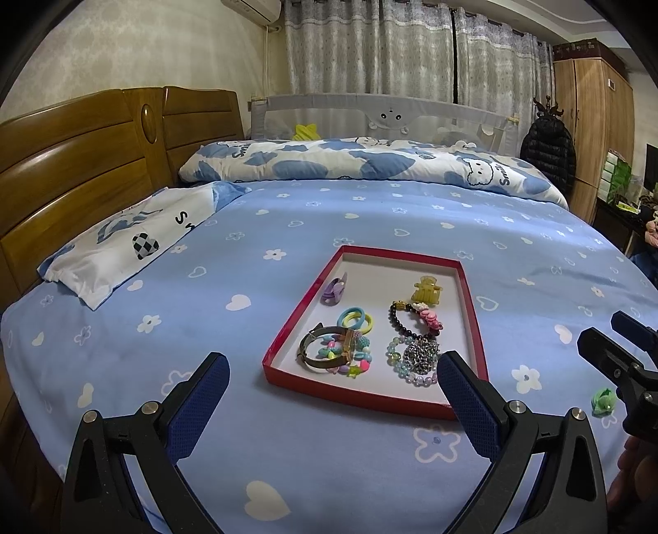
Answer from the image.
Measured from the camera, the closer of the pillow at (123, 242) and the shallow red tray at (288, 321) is the shallow red tray.
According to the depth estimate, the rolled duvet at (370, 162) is 96.0 cm from the camera.
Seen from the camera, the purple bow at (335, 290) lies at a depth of 33.4 cm.
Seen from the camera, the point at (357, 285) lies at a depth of 38.3 cm.
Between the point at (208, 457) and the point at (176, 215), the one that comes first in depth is the point at (208, 457).
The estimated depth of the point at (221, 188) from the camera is 75.0 cm.
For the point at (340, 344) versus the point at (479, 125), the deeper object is the point at (479, 125).
